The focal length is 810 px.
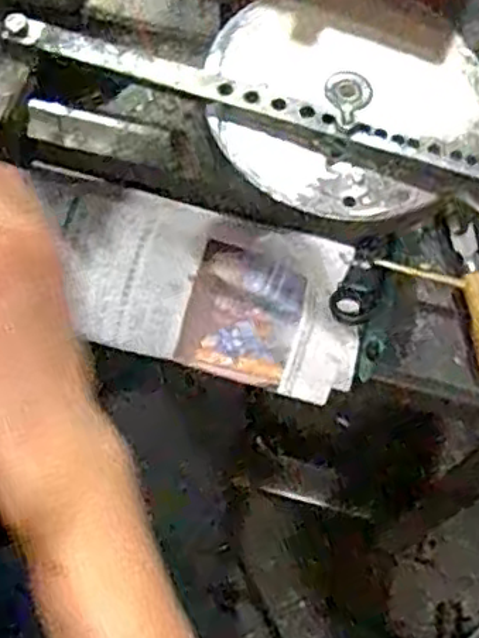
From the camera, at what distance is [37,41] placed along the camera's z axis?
52.2 centimetres

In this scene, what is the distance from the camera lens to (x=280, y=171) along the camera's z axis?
0.496 m

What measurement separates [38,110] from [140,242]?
126 millimetres

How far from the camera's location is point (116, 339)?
61.7 cm

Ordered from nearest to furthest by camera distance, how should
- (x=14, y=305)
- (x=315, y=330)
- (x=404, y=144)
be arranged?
(x=14, y=305), (x=404, y=144), (x=315, y=330)

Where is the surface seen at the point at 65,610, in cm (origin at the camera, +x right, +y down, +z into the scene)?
(-6.1, 10.2, 29.4)

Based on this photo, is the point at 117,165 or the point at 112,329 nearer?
the point at 117,165

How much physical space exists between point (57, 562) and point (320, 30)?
0.398 meters

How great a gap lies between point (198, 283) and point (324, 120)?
164 millimetres

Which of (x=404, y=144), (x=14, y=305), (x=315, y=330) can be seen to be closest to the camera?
(x=14, y=305)

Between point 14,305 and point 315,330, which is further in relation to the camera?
point 315,330

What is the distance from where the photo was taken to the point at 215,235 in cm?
60.3

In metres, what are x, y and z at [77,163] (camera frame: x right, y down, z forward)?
(-0.111, -0.108, 0.550)

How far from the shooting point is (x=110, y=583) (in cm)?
29.8

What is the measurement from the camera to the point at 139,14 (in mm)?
586

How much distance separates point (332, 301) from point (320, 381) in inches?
2.44

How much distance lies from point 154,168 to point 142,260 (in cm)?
9.1

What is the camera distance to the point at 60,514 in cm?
29.4

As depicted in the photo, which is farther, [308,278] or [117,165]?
[308,278]

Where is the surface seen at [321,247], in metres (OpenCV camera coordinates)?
(0.062, -0.055, 0.606)

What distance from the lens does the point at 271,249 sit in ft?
1.970

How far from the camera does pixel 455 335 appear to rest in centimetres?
61.7

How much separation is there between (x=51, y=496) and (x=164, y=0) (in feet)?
1.372
